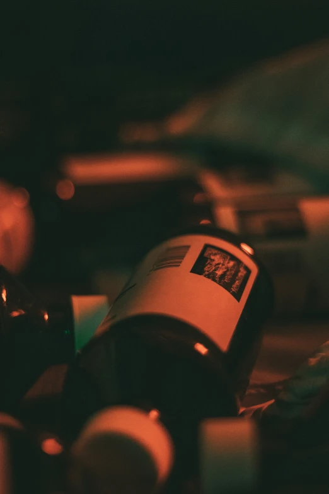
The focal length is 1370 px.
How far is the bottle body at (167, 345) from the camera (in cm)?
57.5
